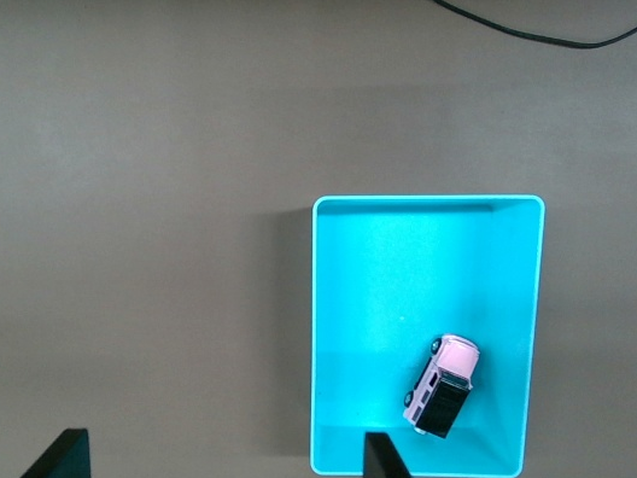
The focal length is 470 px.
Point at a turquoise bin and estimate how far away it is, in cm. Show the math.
Pixel: (410, 269)
Opposite edges: (312, 334), (533, 337)
Apparent size = √((533 − 312)² + (337 − 334)²) = 221 px
Actual size ≈ 26.1 cm
Distance = focal length × actual size ÷ apparent size = 470 × 26.1 ÷ 221 = 55.5 cm
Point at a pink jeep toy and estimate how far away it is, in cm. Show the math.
Pixel: (434, 402)
Opposite edges: (418, 431), (465, 339)
Apparent size = √((465 − 418)² + (431 − 339)²) = 103 px
Actual size ≈ 12.9 cm
Distance = focal length × actual size ÷ apparent size = 470 × 12.9 ÷ 103 = 58.9 cm
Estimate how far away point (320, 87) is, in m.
0.590
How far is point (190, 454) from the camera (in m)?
0.667
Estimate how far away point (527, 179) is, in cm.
58.9
